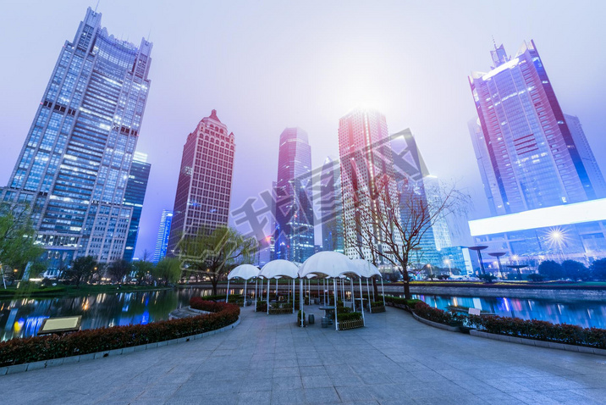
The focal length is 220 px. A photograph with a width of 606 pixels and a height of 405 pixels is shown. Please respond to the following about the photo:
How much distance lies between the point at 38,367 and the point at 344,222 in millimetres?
21925

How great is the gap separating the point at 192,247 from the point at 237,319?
19858 millimetres

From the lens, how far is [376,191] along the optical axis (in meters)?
19.3

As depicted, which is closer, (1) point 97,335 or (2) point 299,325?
(1) point 97,335

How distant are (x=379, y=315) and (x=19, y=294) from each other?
50.7 metres

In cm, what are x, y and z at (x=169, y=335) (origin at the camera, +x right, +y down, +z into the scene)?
(-554, 550, 930)

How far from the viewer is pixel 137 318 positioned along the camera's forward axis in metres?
18.2

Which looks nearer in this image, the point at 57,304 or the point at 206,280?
the point at 57,304

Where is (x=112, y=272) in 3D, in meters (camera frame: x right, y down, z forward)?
(-52.27, 19.12, 61.28)

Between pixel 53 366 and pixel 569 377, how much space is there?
14.6 m

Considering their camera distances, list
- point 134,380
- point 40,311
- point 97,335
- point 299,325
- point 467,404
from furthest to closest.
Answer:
point 40,311, point 299,325, point 97,335, point 134,380, point 467,404

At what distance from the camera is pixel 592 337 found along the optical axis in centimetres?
748

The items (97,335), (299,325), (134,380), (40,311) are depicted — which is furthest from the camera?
(40,311)

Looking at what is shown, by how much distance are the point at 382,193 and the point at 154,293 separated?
50.5 metres

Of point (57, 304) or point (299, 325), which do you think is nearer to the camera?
point (299, 325)

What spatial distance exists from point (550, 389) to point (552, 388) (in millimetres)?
86

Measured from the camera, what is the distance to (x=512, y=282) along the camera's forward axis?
3750 cm

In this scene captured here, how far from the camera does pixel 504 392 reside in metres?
4.93

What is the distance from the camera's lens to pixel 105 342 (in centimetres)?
792

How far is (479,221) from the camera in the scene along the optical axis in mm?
60625

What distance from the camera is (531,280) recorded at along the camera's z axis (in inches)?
1781

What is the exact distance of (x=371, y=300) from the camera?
70.8 ft

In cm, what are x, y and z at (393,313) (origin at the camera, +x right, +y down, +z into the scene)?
(665, 821, 1652)
